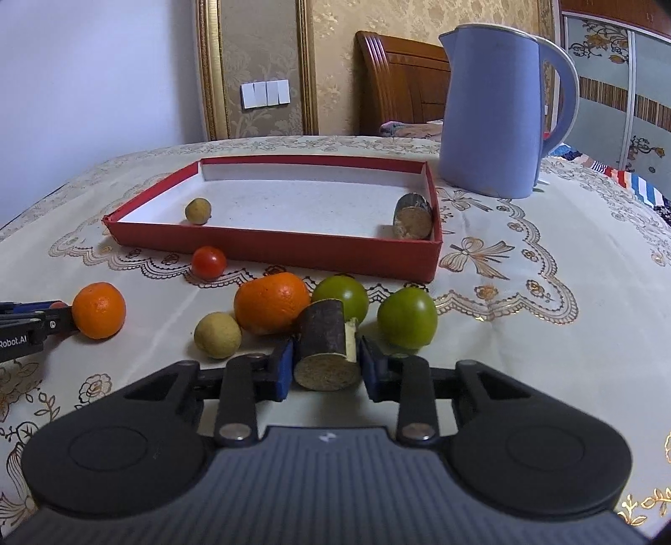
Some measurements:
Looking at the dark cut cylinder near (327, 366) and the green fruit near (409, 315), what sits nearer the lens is the dark cut cylinder.
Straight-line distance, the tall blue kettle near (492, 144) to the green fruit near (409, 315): 11.9 inches.
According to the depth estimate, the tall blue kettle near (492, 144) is 13.3 inches from the camera.
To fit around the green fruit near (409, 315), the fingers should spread 1.3 inches.
